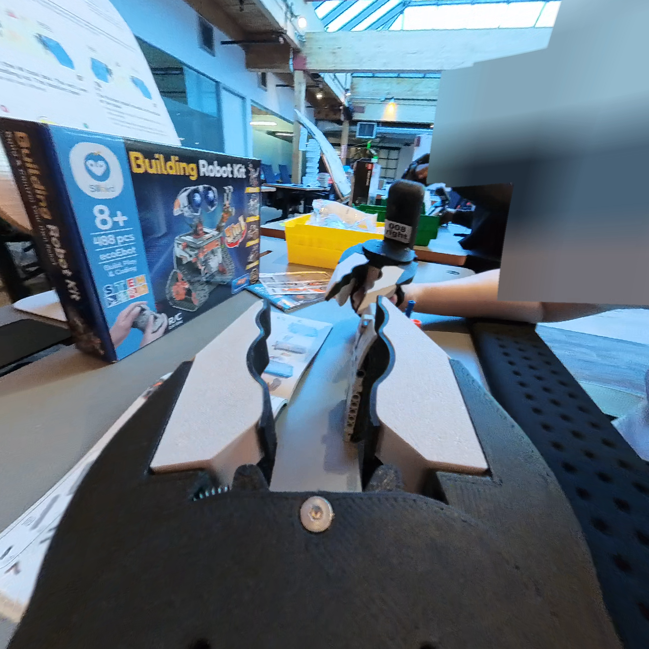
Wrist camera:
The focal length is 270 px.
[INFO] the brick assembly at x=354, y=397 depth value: 22.0 centimeters
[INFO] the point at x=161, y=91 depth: 440.8 centimeters
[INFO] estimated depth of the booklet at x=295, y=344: 37.0 centimeters
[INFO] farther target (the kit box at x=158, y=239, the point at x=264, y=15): the point at x=264, y=15
